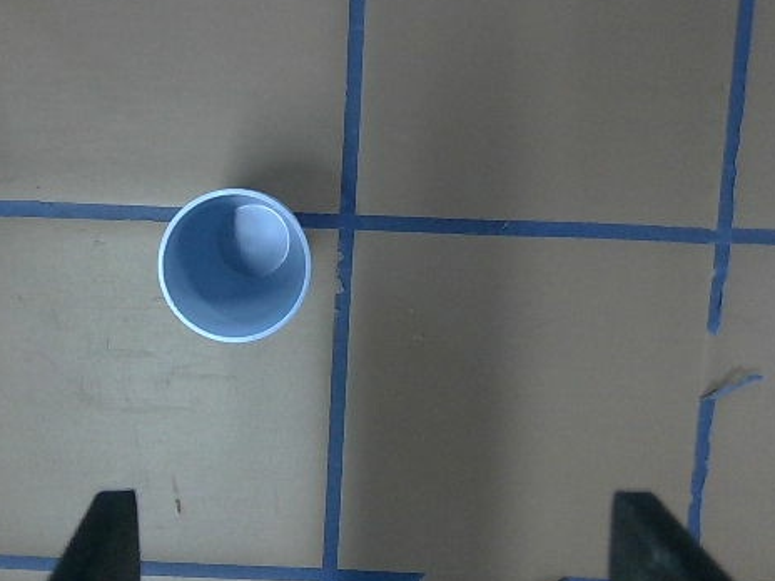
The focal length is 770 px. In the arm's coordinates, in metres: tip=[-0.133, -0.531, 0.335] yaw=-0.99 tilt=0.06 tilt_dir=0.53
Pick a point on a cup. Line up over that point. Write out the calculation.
Cup: pixel (234, 254)
Where the gripper would land: (330, 292)
Error right in the picture: about -0.060 m
Error up in the picture: about 0.026 m
Picture right, in the arm's axes = (cos(yaw), sin(yaw)) = (cos(-0.99), sin(-0.99)) = (0.549, -0.836)
Picture up, in the arm's axes = (-sin(yaw), cos(yaw)) = (0.836, 0.549)
Move = error right * picture right + error up * picture up = -0.060 * (0.549, -0.836) + 0.026 * (0.836, 0.549) = (-0.011, 0.064) m
Goal = tip + move = (-0.133, -0.531) + (-0.011, 0.064) = (-0.144, -0.467) m
Length of the move = sqrt((-0.011)^2 + 0.064^2) = 0.065 m
Already lined up (within 0.02 m)? 0.065 >= 0.02, so no
